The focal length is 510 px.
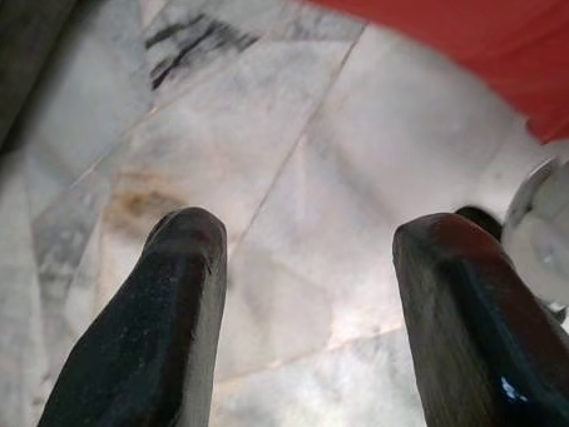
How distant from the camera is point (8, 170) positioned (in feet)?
3.043

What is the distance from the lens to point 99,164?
883 millimetres

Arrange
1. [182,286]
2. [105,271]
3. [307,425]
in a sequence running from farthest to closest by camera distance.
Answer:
[105,271] → [307,425] → [182,286]

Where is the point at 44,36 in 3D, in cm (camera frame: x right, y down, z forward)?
(-39.2, -28.9, 80.9)

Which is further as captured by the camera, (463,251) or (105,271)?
(105,271)

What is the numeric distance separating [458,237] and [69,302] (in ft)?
2.964

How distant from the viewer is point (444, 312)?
2.91 inches

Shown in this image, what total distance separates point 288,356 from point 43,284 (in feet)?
1.523

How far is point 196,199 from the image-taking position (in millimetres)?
829

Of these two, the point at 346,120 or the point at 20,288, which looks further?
the point at 20,288

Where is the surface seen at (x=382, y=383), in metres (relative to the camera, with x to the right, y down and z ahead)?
(0.139, 0.241, 0.723)

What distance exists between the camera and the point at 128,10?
89.4cm

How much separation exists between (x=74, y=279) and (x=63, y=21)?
17.28 inches

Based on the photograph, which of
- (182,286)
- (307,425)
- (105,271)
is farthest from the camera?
(105,271)

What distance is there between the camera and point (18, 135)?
0.929 m

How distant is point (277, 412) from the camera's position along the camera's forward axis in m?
0.757

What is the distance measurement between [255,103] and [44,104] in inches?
16.26

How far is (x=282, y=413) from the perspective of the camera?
0.755 metres

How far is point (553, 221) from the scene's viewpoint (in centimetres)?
32.2

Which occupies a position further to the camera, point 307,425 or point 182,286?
point 307,425

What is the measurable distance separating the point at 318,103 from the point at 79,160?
1.446 ft

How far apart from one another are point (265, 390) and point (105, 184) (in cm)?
43.9

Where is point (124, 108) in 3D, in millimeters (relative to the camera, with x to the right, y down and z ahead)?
(-281, -186, 880)
